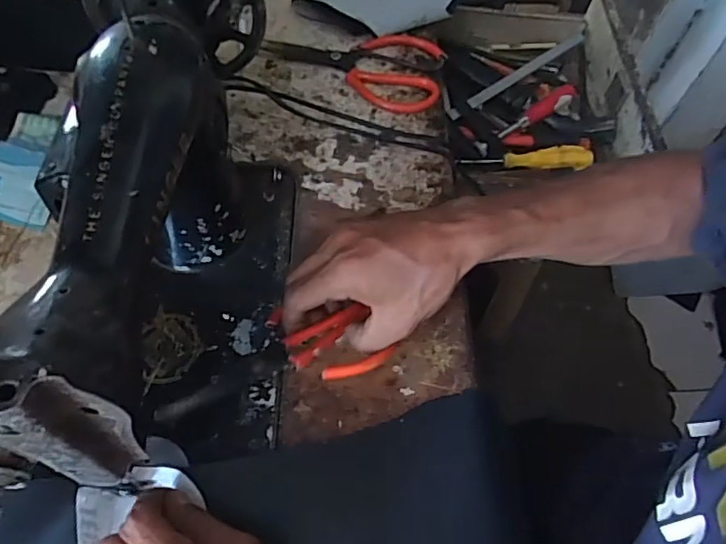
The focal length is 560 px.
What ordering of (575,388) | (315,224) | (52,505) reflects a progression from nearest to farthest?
(52,505) < (315,224) < (575,388)

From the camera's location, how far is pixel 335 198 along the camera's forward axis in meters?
0.52

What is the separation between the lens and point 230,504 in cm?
37.3

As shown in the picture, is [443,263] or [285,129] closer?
[443,263]

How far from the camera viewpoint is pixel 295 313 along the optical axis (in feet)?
1.27

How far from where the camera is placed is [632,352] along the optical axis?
1.27m

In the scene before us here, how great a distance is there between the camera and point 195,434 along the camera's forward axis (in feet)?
1.31

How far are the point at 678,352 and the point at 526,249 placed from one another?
1127 millimetres

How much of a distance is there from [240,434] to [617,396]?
3.424 ft

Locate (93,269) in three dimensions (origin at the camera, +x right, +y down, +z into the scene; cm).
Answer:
(-13.0, -0.1, 26.8)

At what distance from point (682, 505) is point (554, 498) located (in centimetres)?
17.3

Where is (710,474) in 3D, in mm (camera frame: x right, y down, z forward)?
(204, 119, 326)

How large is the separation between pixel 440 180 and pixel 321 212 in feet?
0.40

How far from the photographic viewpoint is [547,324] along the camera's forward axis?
124.8 cm

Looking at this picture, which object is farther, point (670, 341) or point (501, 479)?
point (670, 341)

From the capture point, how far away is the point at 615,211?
40.0 centimetres

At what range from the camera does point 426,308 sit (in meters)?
0.38

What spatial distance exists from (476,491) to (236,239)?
1.020 feet

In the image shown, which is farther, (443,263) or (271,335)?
(271,335)

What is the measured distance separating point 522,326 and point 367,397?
2.890 ft

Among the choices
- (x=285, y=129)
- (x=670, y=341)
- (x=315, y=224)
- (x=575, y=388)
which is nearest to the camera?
(x=315, y=224)

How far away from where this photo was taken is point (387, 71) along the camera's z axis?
0.61m

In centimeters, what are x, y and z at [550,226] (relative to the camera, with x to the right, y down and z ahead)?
(13.1, -3.2, 38.9)
